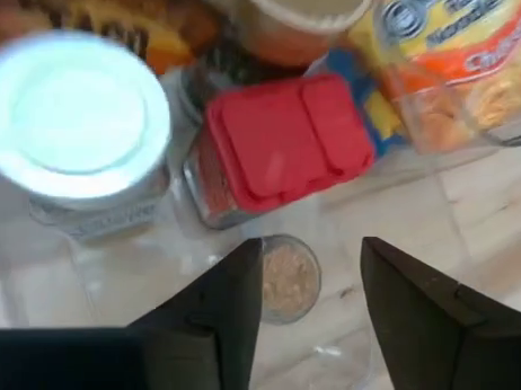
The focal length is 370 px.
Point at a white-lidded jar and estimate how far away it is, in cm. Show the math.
Pixel: (70, 121)
Endpoints: (41, 197), (95, 36)
Apparent span = sqrt((95 - 41)**2 + (197 - 36)**2) = 170 px
Actual span ~ 4.4 cm
Depth = focal length * actual span / apparent span = 370 * 4.4 / 170 = 9.6 cm
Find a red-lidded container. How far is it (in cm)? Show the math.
Pixel: (283, 145)
Endpoints: (250, 88), (294, 201)
Apparent span = sqrt((294 - 250)**2 + (201 - 88)**2) = 121 px
Actual span ~ 4.7 cm
Depth = focal length * actual span / apparent span = 370 * 4.7 / 121 = 14.4 cm
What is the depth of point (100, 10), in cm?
11.7
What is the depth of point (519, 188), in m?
0.320
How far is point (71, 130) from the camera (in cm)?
9.0
